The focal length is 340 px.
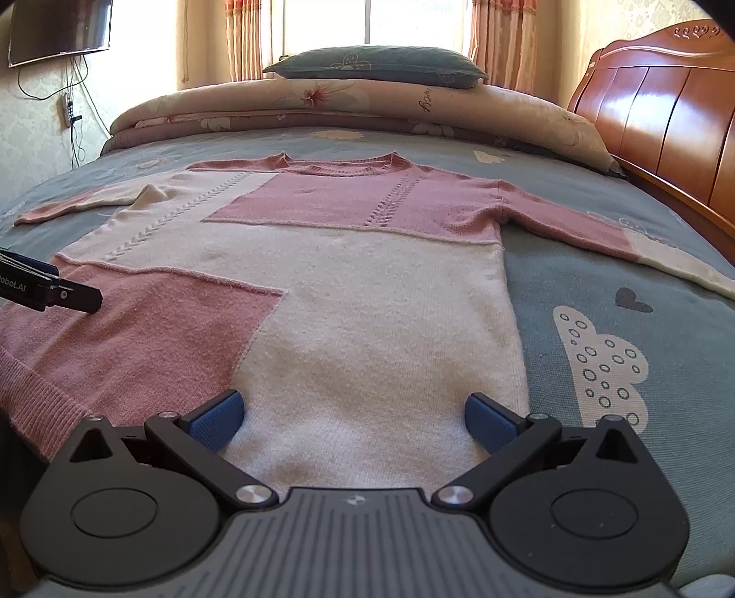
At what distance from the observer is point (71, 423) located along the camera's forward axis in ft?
0.41

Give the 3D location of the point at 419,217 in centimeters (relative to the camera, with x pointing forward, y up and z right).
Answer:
(30.6, 9.2, 5.9)

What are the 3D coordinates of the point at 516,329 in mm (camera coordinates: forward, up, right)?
(183, -7, 93)

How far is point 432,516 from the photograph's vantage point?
0.05 metres

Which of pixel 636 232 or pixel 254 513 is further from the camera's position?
pixel 636 232

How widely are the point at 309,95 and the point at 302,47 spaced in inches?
76.86

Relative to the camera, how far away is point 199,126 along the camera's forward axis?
100.3 centimetres

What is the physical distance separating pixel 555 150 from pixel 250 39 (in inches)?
96.59

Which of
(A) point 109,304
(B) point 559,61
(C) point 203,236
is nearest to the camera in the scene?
(A) point 109,304

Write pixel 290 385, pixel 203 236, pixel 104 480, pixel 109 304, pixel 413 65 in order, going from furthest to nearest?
pixel 413 65 > pixel 203 236 > pixel 109 304 > pixel 290 385 > pixel 104 480

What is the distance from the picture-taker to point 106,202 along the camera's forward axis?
1.275 feet

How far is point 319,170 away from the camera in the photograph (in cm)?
46.0

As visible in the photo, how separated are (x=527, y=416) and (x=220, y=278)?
0.20 metres

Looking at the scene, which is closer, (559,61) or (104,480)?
(104,480)

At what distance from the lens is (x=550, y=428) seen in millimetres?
77

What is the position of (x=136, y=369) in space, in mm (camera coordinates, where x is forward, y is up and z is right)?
(157, -29, -120)

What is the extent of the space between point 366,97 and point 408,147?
0.33 m

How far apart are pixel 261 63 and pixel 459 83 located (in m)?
2.05

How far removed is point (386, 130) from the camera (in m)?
0.91

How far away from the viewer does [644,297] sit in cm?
22.2

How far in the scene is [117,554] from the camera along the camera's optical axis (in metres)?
0.03

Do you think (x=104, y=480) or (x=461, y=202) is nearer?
(x=104, y=480)

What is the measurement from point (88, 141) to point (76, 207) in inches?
66.95
